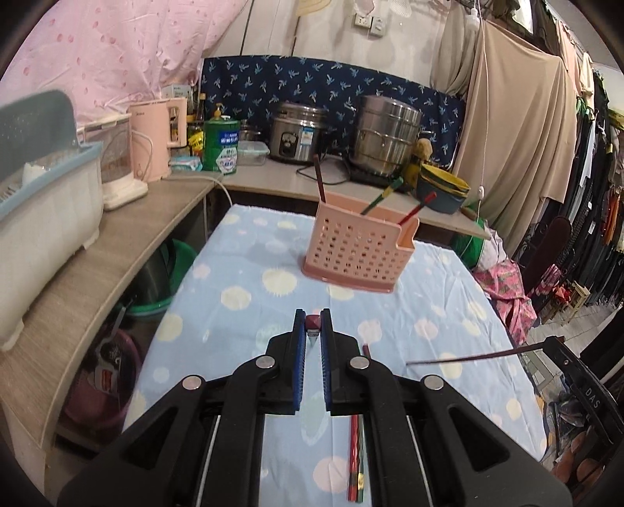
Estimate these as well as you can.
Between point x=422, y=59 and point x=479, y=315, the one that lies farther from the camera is point x=422, y=59.
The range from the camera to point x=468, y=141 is 989 millimeters.
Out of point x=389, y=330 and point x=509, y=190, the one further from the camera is point x=509, y=190.
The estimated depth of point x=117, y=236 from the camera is 351 millimeters.
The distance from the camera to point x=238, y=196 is 739 millimeters.
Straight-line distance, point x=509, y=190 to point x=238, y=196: 1462 millimeters.
